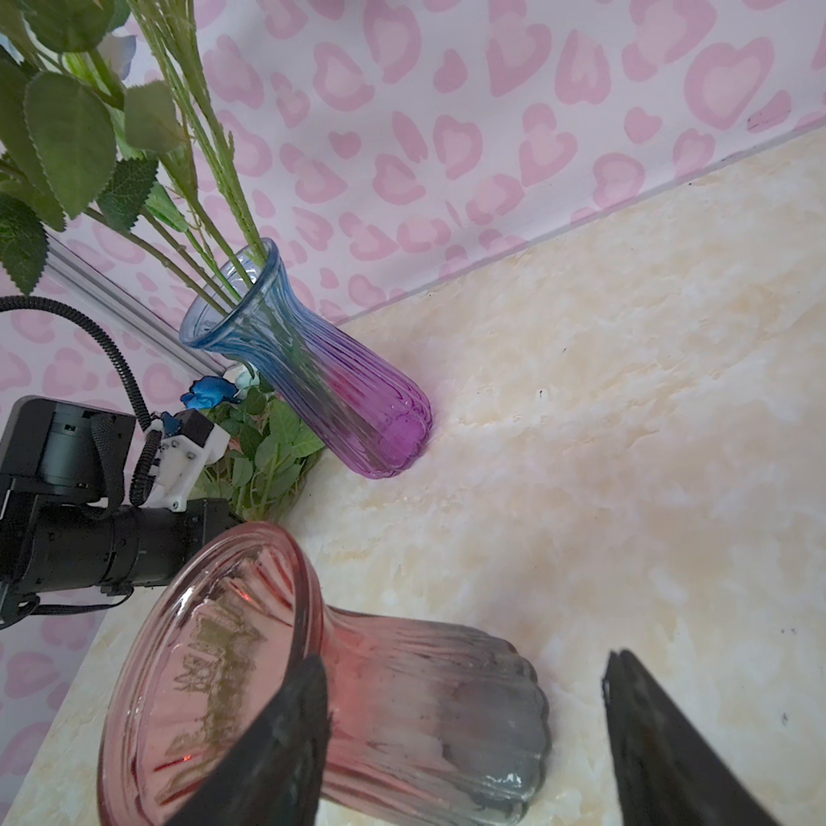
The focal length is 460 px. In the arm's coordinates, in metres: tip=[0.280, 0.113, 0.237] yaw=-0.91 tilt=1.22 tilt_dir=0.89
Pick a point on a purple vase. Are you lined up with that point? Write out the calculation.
Purple vase: at (354, 400)
Spot straight below the gripper: (685, 762)
Offset right in the picture ≈ -0.188 m
Offset up in the picture ≈ 0.250 m
Picture right, in the arm's axes = (cos(yaw), sin(yaw)) = (cos(-0.91), sin(-0.91)) = (0.614, -0.790)
Picture up, in the arm's axes = (-sin(yaw), cos(yaw)) = (0.790, 0.614)
Move = offset right × picture right + offset up × picture up = -0.188 × (0.614, -0.790) + 0.250 × (0.790, 0.614) = (0.082, 0.302) m
New position = tip + move = (0.280, 0.113) + (0.082, 0.302) = (0.362, 0.415) m
Distance to move = √(0.082² + 0.302²) = 0.313 m
Lined up (within 0.02 m)? 0.313 ≥ 0.02, so no
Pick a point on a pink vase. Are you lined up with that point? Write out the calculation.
Pink vase: at (437, 701)
Spot straight below the gripper: (685, 762)
Offset right in the picture ≈ -0.084 m
Offset up in the picture ≈ 0.020 m
Picture right, in the arm's axes = (cos(yaw), sin(yaw)) = (cos(-0.91), sin(-0.91)) = (0.614, -0.790)
Picture up, in the arm's axes = (-sin(yaw), cos(yaw)) = (0.790, 0.614)
Move = offset right × picture right + offset up × picture up = -0.084 × (0.614, -0.790) + 0.020 × (0.790, 0.614) = (-0.036, 0.079) m
New position = tip + move = (0.280, 0.113) + (-0.036, 0.079) = (0.244, 0.192) m
Distance to move = √((-0.036)² + 0.079²) = 0.087 m
Lined up (within 0.02 m)? 0.087 ≥ 0.02, so no
